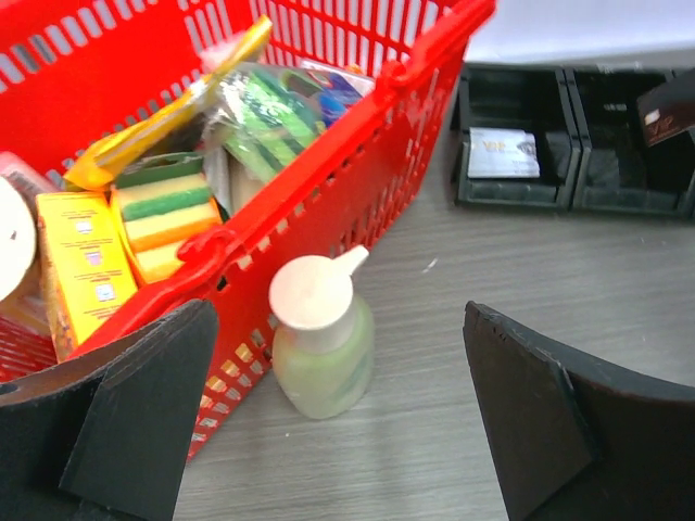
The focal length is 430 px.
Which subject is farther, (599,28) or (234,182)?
(599,28)

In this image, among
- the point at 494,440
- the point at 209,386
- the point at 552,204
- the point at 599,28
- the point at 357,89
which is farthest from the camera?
the point at 599,28

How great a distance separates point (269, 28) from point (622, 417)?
331mm

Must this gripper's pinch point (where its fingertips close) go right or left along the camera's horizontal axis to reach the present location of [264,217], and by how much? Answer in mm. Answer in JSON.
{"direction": "left", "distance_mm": 37}

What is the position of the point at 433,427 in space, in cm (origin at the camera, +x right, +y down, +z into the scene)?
(7.4, 14.3, 37.0)

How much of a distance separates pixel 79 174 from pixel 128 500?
0.829 ft

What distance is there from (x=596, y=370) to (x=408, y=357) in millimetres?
324

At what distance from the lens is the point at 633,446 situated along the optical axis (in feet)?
0.207

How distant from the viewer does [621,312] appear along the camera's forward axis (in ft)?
1.366

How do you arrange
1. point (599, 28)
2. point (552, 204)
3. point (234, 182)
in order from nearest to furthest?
point (234, 182) < point (552, 204) < point (599, 28)

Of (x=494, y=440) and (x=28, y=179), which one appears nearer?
(x=494, y=440)

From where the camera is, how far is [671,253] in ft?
1.468

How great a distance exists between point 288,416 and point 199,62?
38.7cm

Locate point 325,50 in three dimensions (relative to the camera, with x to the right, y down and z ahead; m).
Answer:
(-0.025, -0.223, 0.445)

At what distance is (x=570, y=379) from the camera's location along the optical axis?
0.082 m

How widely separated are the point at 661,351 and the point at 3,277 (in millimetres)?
533

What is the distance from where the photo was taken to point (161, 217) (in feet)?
1.006

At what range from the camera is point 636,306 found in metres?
0.418

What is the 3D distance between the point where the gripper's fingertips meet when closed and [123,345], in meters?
0.070

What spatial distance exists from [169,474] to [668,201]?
20.26 inches

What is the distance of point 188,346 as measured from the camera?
0.406ft

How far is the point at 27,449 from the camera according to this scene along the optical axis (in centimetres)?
6.1

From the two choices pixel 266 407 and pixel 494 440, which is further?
pixel 266 407

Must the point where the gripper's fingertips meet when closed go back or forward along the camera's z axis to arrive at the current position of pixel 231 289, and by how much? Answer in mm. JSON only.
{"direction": "forward", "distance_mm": 88}

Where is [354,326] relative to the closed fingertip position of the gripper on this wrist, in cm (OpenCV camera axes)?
(0.7, 2.2, 12.3)

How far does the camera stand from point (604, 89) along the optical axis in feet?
1.667

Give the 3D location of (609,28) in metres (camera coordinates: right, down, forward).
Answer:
(0.394, -0.353, 0.636)
